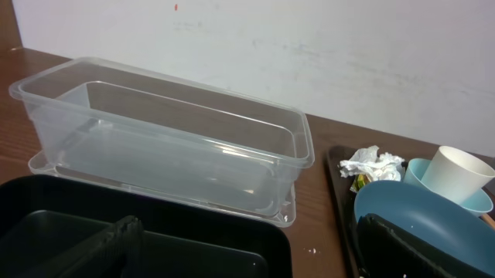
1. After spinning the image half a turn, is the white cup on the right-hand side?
No
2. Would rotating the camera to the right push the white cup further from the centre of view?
No
